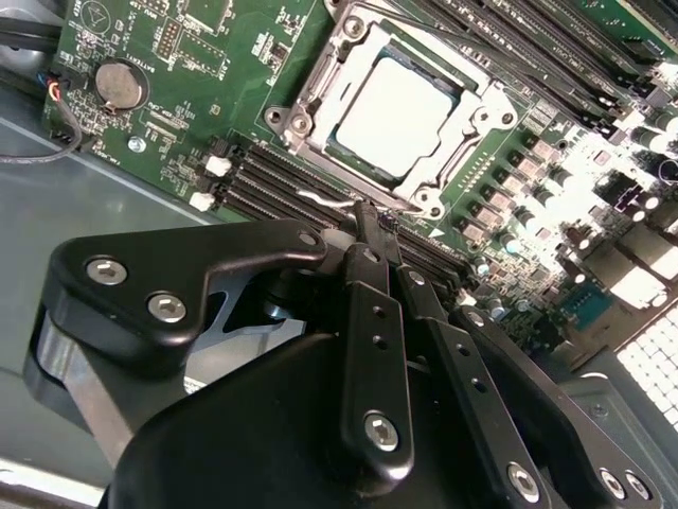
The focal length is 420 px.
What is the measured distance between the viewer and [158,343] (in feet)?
0.218

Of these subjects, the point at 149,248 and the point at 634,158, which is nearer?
the point at 149,248

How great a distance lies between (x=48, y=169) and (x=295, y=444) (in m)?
0.198

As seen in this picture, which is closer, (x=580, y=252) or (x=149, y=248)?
(x=149, y=248)

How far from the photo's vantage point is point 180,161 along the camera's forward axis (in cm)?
20.8

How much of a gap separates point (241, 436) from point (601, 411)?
7.81 inches

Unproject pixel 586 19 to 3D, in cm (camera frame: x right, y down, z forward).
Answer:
(10.4, -9.7, 17.3)

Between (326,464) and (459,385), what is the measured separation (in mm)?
32

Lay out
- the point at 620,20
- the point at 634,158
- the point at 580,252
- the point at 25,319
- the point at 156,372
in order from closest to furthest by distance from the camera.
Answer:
the point at 156,372 → the point at 620,20 → the point at 634,158 → the point at 580,252 → the point at 25,319

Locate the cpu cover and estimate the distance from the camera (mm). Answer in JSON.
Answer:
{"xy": [302, 101], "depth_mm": 188}

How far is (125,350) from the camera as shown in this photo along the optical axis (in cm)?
6.8

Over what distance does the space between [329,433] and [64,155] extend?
18.2cm

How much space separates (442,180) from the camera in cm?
20.6

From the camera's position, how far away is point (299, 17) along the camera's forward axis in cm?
17.7

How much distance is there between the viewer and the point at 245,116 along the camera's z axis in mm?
197

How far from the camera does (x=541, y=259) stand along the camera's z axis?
0.768ft

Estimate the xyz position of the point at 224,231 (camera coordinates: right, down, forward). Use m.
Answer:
(-0.026, -0.005, 0.098)

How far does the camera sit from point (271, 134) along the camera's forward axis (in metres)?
0.201
